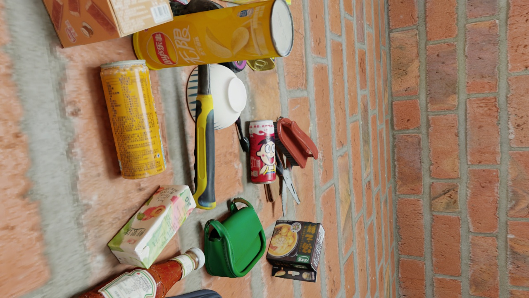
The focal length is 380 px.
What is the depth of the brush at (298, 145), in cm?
85.6
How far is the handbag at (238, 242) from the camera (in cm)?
69.3
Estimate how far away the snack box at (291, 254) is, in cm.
88.1
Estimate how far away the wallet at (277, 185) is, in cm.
90.1
